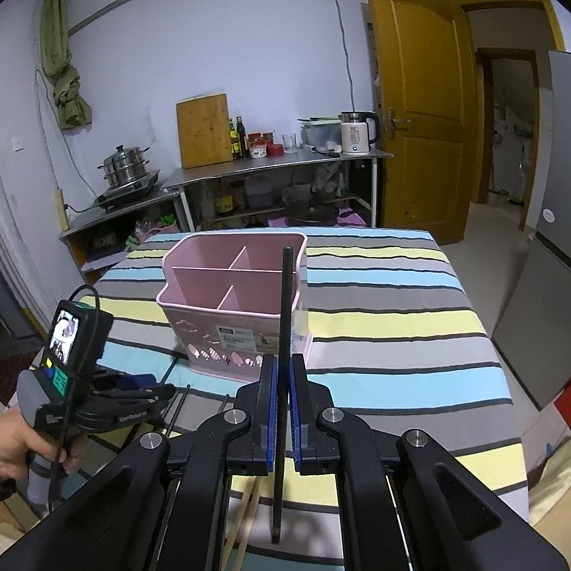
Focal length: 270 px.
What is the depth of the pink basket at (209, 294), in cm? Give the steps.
Real size ≈ 16.7 cm
Opposite edges: (229, 232), (237, 379)
Size in the image = √((237 - 229)² + (379 - 232)²) = 147 px
Distance = focal length · real size / size in the image = 270 · 16.7 / 147 = 30.7 cm
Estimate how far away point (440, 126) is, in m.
1.213
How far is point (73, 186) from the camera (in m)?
1.178
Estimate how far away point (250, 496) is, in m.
0.193
